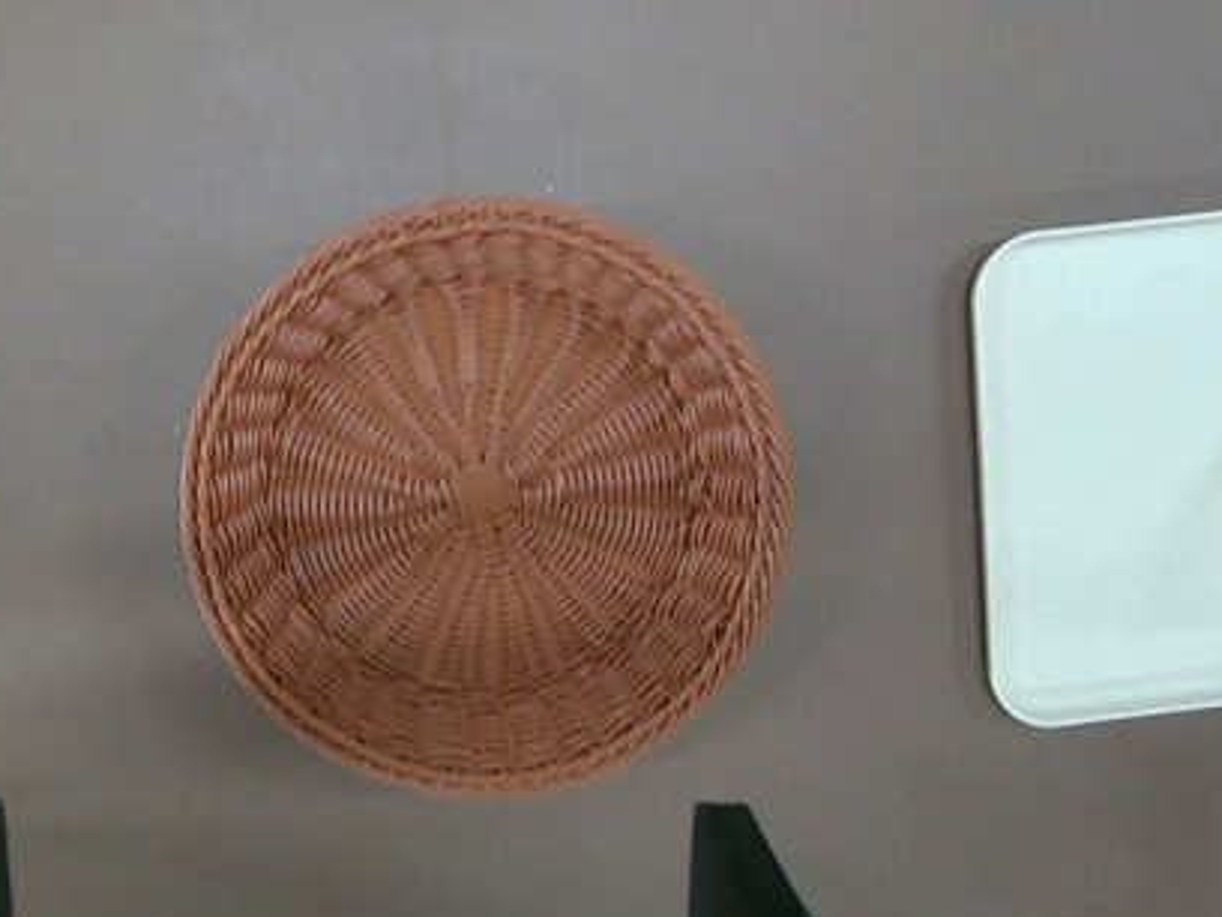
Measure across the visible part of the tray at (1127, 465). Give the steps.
True size: about 26.6 cm
Edges: (1181, 217), (1203, 705)
Size in the image = sqrt((1203 - 1181)^2 + (705 - 217)^2) = 488 px
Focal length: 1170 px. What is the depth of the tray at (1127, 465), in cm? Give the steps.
Depth = focal length * true size / size in the image = 1170 * 26.6 / 488 = 63.8 cm
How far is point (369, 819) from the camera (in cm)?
64.2
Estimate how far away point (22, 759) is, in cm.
63.5
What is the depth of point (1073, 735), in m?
0.639
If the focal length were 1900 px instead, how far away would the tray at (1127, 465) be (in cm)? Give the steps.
Depth = focal length * true size / size in the image = 1900 * 26.6 / 488 = 103.6 cm
